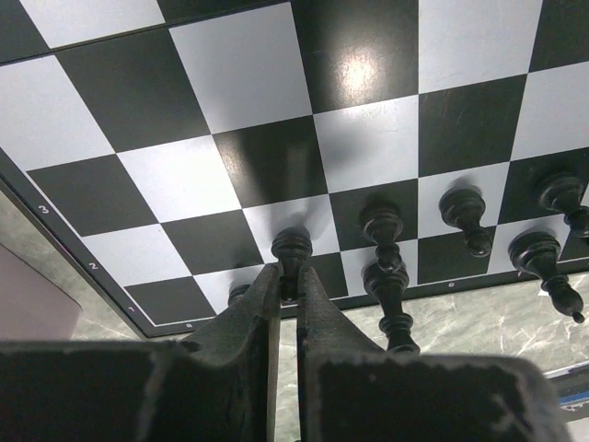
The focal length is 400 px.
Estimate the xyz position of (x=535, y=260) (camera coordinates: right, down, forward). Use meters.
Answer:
(0.095, 0.015, 0.153)

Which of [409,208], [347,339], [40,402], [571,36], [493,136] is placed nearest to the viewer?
[40,402]

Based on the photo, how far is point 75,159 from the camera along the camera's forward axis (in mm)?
128

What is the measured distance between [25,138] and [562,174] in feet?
0.579

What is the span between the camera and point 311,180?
0.446 feet

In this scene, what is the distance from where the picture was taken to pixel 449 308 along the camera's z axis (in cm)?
22.4

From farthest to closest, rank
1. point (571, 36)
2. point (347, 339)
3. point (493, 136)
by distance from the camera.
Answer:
1. point (493, 136)
2. point (571, 36)
3. point (347, 339)

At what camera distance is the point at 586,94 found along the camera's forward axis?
0.380 feet

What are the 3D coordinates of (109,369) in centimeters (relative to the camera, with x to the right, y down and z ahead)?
(-1.6, 1.3, 3.4)

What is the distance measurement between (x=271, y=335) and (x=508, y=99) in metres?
0.097

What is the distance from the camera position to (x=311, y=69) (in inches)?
4.29

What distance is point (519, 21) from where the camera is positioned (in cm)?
10.1

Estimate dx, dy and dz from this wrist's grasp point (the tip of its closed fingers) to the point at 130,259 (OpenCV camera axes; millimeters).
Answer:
(-66, -3, 13)

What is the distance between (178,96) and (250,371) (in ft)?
0.265

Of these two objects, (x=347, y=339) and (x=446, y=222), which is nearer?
(x=347, y=339)

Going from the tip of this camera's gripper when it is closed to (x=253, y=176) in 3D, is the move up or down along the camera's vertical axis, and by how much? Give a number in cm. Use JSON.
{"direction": "up", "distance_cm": 3.3}

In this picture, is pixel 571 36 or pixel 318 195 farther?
pixel 318 195

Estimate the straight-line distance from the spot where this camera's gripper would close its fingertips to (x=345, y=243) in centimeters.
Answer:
2.5

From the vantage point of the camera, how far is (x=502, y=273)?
0.578ft

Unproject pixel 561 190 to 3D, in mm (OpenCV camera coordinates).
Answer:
(93, -11, 134)

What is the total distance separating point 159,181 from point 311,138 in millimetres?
53

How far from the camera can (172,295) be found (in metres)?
0.179

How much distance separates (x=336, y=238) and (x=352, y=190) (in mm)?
25

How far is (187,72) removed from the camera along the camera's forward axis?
0.358ft

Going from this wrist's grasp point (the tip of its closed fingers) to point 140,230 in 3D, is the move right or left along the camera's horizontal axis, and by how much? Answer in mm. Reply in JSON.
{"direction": "left", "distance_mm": 57}

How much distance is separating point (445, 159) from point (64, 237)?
14.2 centimetres

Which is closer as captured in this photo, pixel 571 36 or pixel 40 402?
pixel 40 402
